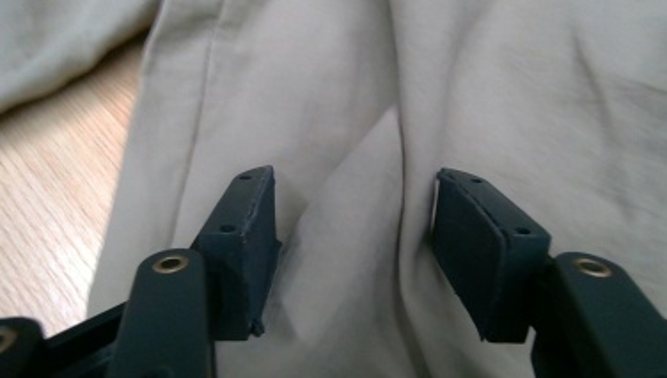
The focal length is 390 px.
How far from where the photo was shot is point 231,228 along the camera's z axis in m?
0.073

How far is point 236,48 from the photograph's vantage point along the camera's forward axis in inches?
5.23

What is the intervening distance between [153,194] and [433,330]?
0.262 ft

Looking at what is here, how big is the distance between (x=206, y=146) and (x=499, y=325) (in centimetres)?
8.8

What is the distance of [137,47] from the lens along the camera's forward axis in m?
0.133

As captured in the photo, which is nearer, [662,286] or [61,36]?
[662,286]

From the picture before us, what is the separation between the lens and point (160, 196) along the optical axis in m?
0.103

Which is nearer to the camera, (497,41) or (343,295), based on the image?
(343,295)

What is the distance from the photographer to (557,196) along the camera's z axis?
0.371 ft

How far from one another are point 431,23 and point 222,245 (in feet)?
0.358

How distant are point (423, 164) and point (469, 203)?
28 millimetres

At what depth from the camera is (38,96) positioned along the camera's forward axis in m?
0.130

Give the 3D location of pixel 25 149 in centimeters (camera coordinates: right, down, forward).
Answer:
(-10.1, -1.3, 12.3)

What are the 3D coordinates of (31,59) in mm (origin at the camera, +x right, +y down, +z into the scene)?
(-108, -46, 133)

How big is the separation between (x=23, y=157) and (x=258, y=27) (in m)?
0.089

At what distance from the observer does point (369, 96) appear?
0.128m

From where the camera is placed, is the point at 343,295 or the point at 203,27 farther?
the point at 203,27

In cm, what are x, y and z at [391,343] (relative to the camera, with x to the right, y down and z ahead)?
(1.4, 3.7, 9.3)

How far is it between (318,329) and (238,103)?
7.2 centimetres

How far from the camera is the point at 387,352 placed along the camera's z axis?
9.2cm

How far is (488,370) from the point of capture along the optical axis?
9.0cm
